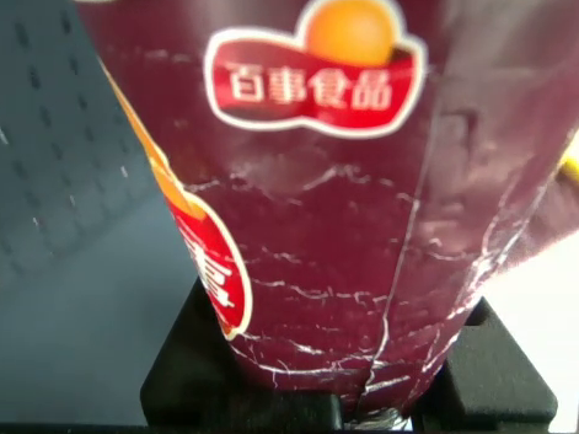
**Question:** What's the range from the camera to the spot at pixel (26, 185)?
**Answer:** The photo places the spot at pixel (26, 185) at a depth of 25.2 cm.

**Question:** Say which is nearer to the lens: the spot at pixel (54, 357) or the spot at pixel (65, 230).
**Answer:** The nearer to the camera, of the spot at pixel (54, 357) and the spot at pixel (65, 230), is the spot at pixel (54, 357).

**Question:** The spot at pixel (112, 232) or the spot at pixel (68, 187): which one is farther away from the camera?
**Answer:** Comparing the spot at pixel (112, 232) with the spot at pixel (68, 187), the object at greater depth is the spot at pixel (112, 232).

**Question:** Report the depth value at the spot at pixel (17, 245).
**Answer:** Seen from the camera, the spot at pixel (17, 245) lies at a depth of 26.9 cm.

